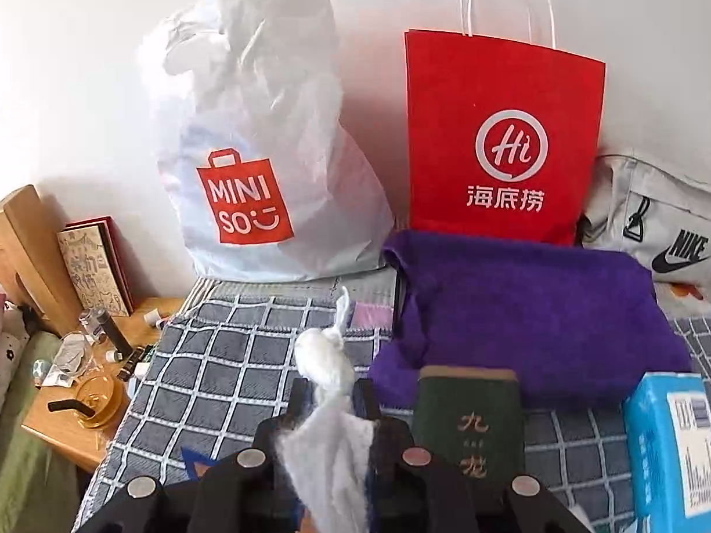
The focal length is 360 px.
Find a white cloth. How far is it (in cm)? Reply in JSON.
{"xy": [324, 454], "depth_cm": 8.4}
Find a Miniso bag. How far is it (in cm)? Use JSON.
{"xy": [276, 195], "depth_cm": 31.5}
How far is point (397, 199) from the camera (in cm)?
46.3
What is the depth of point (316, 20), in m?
0.226
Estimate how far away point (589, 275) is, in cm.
37.3
